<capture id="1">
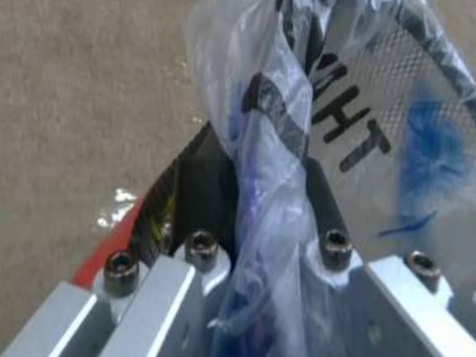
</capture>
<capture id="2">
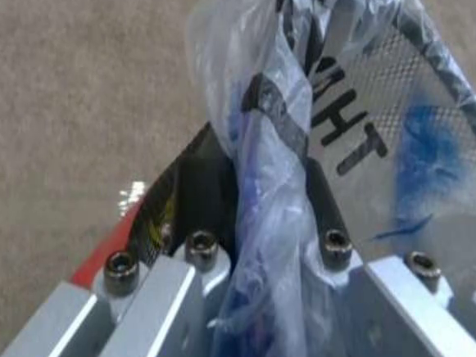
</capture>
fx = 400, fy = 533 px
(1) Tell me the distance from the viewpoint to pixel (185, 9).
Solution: 0.644 m.
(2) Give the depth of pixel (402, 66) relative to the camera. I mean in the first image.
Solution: 0.190 m.
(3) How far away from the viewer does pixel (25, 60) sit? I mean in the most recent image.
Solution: 0.486 m.
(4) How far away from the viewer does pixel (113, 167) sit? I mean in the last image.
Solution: 0.476 m.
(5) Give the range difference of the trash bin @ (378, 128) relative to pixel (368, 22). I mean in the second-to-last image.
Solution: 0.032 m.
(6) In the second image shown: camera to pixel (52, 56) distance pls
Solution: 0.504 m.
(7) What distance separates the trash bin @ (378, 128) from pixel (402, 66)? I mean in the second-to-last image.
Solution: 0.025 m.
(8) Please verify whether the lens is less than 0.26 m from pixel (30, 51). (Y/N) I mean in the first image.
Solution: N.
